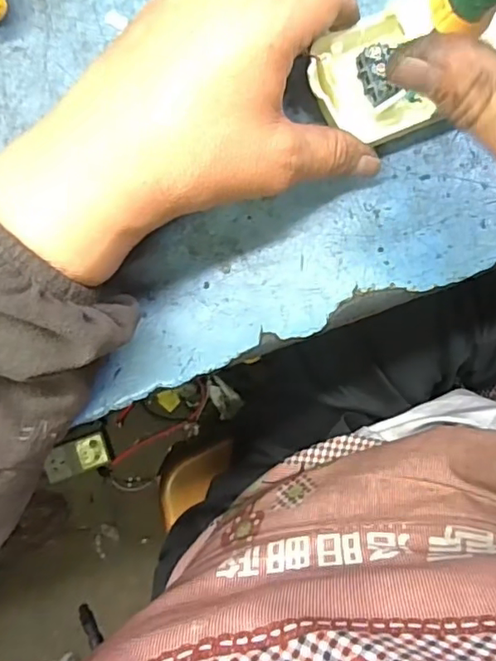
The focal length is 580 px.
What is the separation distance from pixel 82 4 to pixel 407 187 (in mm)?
194

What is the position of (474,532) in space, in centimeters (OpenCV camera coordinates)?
(12.3, 10.9, 30.8)

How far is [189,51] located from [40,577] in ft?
3.70

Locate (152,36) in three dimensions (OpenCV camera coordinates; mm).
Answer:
(-36, -114, 220)

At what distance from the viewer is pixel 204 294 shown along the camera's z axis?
298 mm

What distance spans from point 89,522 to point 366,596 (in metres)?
0.98

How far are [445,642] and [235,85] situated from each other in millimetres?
223

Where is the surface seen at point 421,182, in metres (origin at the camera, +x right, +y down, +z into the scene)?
(0.093, -0.080, 0.295)

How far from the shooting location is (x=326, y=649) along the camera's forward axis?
0.22 meters

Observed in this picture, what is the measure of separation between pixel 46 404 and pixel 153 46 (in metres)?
0.15

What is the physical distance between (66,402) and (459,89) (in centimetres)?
19.0

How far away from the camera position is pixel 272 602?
0.26 m

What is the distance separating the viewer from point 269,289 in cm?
29.7

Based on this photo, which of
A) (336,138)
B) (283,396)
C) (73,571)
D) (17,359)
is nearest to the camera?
(17,359)

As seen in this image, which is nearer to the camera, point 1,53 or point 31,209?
point 31,209

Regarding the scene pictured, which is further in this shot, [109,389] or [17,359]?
[109,389]

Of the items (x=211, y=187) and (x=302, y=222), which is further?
(x=302, y=222)

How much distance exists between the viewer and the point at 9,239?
0.699 ft

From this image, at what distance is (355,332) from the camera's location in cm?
42.4

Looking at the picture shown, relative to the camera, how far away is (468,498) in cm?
34.1

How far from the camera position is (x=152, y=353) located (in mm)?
299

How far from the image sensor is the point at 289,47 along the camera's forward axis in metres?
0.22

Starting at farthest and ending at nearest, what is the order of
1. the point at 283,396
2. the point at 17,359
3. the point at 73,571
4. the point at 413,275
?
the point at 73,571
the point at 283,396
the point at 413,275
the point at 17,359
